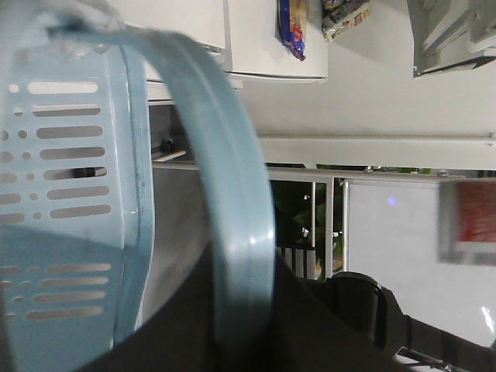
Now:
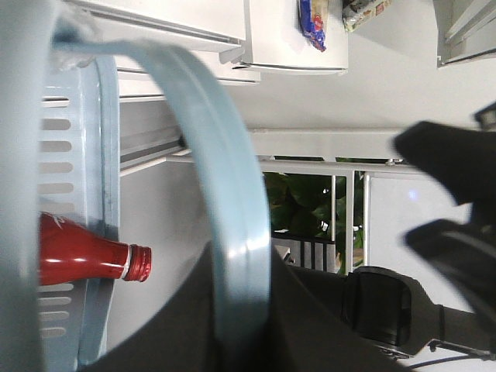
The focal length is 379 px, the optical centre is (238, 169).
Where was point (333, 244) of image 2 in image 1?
[313, 250]
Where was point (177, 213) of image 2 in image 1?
[158, 220]
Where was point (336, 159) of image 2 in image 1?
[317, 166]
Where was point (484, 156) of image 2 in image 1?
moved
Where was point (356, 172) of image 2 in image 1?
[336, 179]
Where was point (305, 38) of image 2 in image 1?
[285, 47]
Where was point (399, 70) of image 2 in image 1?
[377, 80]
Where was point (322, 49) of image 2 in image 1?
[302, 58]
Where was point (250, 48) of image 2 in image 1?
[230, 56]
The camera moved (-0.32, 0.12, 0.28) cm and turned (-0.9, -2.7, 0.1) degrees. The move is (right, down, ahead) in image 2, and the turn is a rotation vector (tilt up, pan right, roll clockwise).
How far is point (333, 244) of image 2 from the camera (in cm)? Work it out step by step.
Match in image 1: (313, 250)
Lens distortion: small
Without the rotation = (313, 250) rotated by (0.9, 2.7, -0.1) degrees = (332, 244)
Shift in x = 332 - 333 = -1 px, too small to triangulate
Estimated depth ≈ 133.2 cm
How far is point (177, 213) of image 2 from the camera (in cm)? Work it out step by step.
Match in image 1: (158, 220)
Lens distortion: small
Without the rotation = (158, 220) rotated by (0.9, 2.7, -0.1) degrees = (177, 214)
Shift in y = 214 - 213 = 1 px, too small to triangulate
Estimated depth ≈ 170.3 cm
